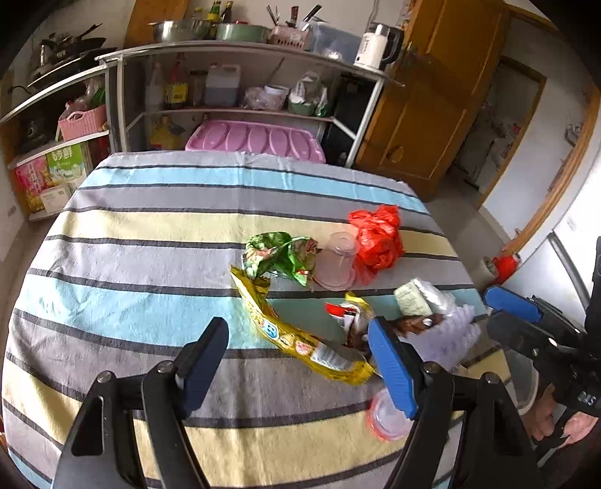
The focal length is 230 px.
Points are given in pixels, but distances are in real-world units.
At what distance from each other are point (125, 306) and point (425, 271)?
0.32 m

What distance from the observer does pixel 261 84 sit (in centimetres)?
95.1

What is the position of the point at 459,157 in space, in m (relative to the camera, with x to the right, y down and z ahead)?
(2.161, -1.357, 2.309)

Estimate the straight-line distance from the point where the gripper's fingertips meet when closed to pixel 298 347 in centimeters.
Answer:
2.5

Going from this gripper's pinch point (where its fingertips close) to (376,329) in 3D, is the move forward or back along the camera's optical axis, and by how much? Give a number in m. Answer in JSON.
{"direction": "back", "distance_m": 0.025}

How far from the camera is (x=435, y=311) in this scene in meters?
0.21

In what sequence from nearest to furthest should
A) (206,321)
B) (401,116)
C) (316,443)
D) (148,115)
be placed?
(316,443) → (206,321) → (148,115) → (401,116)

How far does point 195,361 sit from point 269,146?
2.851 ft

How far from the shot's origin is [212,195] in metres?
0.26

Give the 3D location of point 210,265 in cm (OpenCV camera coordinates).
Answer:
(-7.7, 0.5, 19.7)

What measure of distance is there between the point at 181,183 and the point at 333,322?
0.806ft

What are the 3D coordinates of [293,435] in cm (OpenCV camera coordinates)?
(-0.3, 11.9, 12.3)

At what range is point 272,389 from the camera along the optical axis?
14.2 cm

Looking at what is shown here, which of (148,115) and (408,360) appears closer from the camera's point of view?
(408,360)

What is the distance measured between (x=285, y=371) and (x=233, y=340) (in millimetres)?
45

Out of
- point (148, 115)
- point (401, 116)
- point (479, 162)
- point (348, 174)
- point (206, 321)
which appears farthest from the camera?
point (479, 162)

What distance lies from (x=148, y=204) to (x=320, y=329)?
232mm

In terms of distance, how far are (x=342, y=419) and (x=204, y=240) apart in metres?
0.20

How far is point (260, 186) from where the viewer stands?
0.950ft

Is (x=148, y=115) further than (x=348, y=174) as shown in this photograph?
Yes

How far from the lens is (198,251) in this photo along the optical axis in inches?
7.95

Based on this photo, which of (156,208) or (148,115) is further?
(148,115)

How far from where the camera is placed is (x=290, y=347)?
0.15 m

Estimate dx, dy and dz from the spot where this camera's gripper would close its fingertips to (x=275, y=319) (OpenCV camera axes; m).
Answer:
(-0.015, 0.006, 0.022)

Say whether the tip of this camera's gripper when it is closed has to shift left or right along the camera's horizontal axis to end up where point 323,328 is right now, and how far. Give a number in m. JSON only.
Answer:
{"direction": "right", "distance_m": 0.022}

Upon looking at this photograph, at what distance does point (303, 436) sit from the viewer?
0.405ft

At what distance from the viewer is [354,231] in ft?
0.90
